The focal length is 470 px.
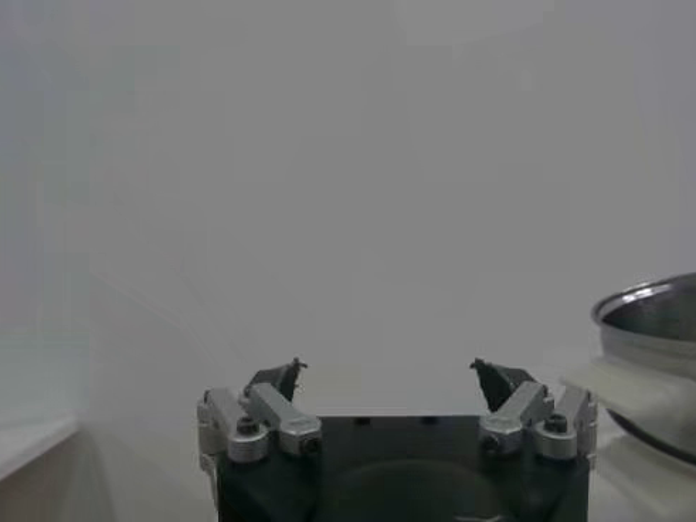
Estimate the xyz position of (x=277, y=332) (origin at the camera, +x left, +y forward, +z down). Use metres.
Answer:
(0.094, 0.625, 0.095)

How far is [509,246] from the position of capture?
60.6cm

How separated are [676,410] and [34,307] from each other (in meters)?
0.708

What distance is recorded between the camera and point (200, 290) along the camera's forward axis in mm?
620

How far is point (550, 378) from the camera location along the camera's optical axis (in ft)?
2.055

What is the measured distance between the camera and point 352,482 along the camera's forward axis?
0.135m

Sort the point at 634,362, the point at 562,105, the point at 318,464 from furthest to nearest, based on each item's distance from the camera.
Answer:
the point at 562,105
the point at 634,362
the point at 318,464

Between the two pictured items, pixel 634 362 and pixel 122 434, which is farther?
pixel 122 434

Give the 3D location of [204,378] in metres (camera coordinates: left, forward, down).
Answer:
(0.192, 0.633, 0.157)

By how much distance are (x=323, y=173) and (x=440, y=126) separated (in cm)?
16.0

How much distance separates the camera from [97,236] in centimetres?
61.5

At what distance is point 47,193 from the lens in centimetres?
61.1

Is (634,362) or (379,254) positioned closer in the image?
(634,362)

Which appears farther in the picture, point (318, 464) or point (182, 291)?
point (182, 291)

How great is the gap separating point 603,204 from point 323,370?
429 mm

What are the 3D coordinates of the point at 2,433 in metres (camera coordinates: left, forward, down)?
(0.464, 0.635, 0.231)

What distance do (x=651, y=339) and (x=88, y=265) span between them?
24.76 inches

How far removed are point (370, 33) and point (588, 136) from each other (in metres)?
0.309

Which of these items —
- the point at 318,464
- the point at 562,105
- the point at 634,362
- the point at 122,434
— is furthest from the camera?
the point at 122,434

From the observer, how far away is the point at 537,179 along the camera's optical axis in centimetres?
59.7

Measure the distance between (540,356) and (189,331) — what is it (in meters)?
0.474

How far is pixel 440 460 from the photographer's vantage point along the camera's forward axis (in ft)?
0.475

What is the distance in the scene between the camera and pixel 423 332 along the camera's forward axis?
62.1 centimetres
